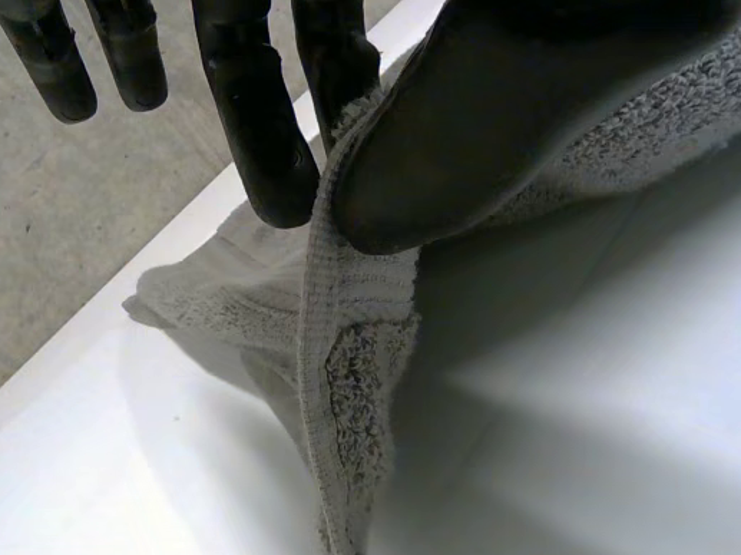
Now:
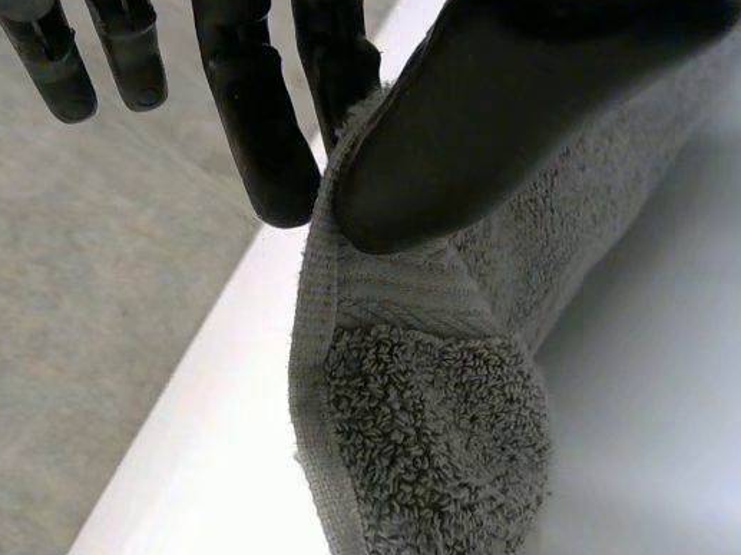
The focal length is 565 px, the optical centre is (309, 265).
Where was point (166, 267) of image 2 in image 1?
[94, 187]
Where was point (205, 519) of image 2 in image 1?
[15, 483]
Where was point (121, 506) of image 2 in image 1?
out of view
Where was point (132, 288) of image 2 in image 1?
[45, 201]
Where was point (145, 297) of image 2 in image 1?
[59, 216]
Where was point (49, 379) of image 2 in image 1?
out of view
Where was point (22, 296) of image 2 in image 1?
out of view
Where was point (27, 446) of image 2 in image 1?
out of view
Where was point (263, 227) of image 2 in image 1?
[222, 172]
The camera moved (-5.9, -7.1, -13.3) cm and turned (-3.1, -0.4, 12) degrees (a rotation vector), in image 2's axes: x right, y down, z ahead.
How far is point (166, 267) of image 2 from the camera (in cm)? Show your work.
Same point in image 1: (94, 187)
Lens distortion: small
Corrected for the turn = (94, 187) rotated by (3.1, 0.4, -12) degrees = (82, 202)
Disparity in x = 82 - 166 = -84 px
Pixels from centre = 82 - 309 = -227 px
Depth = (focal length * move right - pixels from centre * move ahead) / disparity = (565 * (-5.9) - (-227) * (-13.3)) / (-84) = (-3333.5 - 3019.1) / (-84) = -6352.6 / (-84) = 75.6 cm
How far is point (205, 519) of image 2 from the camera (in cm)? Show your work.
Same point in image 1: (15, 483)
Lens distortion: small
Corrected for the turn = (15, 483) rotated by (3.1, 0.4, -12) degrees = (74, 502)
Disparity in x = 74 - 205 = -131 px
Pixels from centre = 74 - 309 = -235 px
Depth = (focal length * move right - pixels from centre * move ahead) / disparity = (565 * (-5.9) - (-235) * (-13.3)) / (-131) = (-3333.5 - 3125.5) / (-131) = -6459 / (-131) = 49.3 cm
